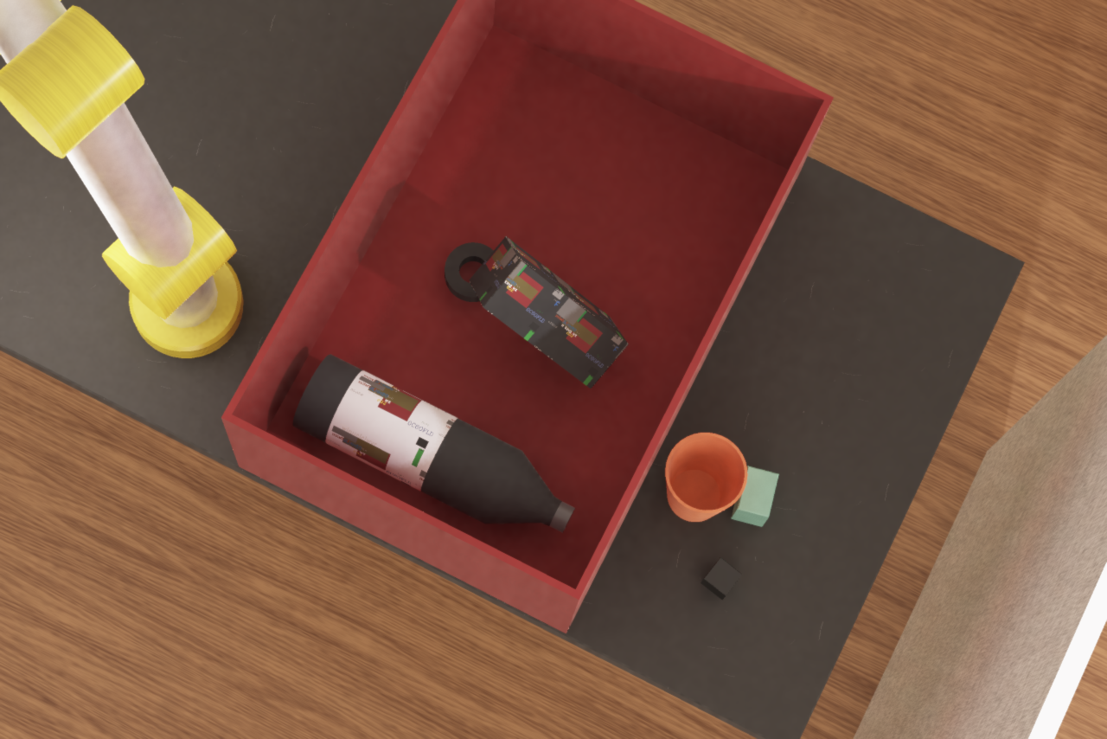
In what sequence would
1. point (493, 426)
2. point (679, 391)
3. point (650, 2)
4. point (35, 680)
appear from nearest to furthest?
1. point (679, 391)
2. point (493, 426)
3. point (35, 680)
4. point (650, 2)

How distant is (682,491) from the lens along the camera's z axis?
2506 millimetres

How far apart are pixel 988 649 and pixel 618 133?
711 mm

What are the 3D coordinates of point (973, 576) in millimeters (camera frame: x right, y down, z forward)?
(515, 254, 2800)

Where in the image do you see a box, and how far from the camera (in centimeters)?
(547, 312), 241.5 centimeters

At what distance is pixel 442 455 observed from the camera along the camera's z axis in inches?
95.03

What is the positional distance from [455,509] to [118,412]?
35.70 inches

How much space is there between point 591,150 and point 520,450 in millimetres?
381

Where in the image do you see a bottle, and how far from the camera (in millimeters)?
(425,447), 2415 millimeters

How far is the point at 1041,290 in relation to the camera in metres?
3.354

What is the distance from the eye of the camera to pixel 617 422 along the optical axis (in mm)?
2523

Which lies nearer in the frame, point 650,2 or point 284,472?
point 284,472

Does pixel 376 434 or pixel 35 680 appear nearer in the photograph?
pixel 376 434

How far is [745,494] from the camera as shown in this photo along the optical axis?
2456 mm

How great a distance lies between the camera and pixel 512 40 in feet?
8.650

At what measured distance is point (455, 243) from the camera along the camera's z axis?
101.10 inches

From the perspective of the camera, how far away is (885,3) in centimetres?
346.2

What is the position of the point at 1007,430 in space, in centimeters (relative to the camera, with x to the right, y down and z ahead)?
(65.4, 8.8, 329.4)

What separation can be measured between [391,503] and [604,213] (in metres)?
0.497
